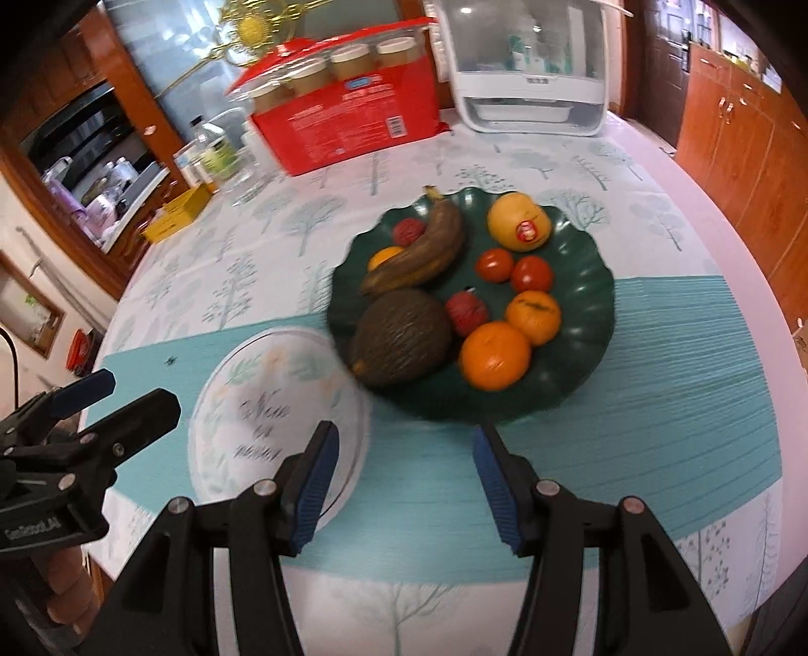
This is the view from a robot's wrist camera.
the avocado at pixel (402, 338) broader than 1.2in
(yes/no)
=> Yes.
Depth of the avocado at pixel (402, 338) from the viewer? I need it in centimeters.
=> Approximately 18.8cm.
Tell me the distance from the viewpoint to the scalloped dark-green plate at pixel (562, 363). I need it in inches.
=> Approximately 7.5in.
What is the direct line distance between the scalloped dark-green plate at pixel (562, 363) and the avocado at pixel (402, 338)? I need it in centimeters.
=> Approximately 11.0cm.
